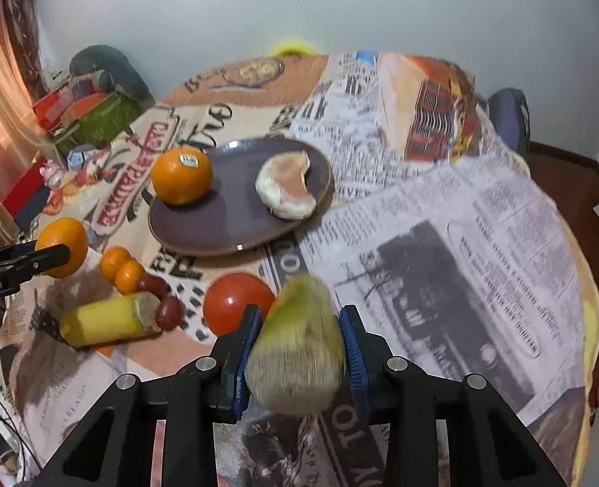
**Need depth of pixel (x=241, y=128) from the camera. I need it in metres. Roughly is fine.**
Maybe 0.39 metres.

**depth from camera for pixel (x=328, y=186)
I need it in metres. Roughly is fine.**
Around 0.24 metres.

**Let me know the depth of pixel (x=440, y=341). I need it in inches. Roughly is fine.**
Pixel (x=440, y=341) sits about 6 inches away.

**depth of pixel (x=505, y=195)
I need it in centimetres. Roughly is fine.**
Close to 21 centimetres.

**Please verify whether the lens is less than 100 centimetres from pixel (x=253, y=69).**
yes

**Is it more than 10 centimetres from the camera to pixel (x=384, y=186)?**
yes

